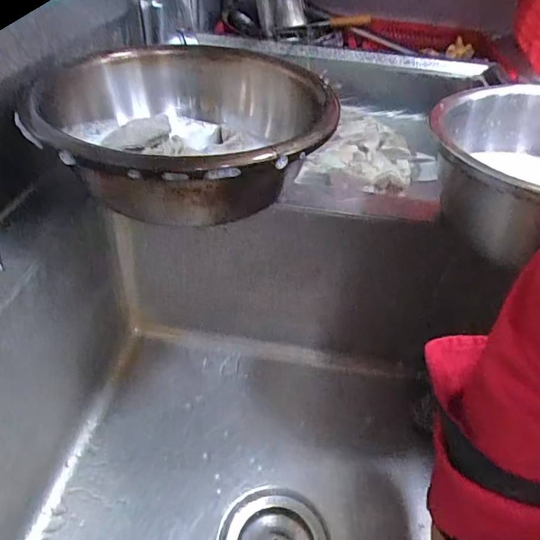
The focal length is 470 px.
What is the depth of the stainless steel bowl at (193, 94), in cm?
49.6
